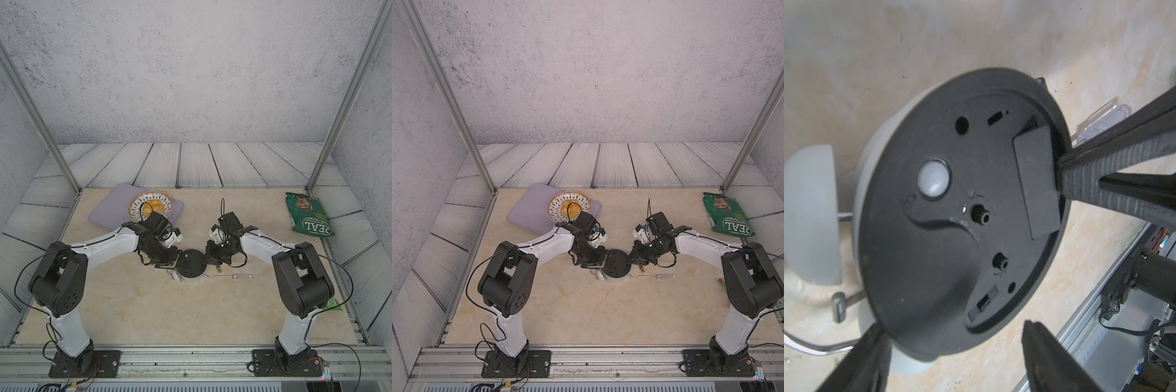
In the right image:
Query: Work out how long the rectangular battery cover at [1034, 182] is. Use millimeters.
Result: 49 mm
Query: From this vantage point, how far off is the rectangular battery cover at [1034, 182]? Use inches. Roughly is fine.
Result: 4 in
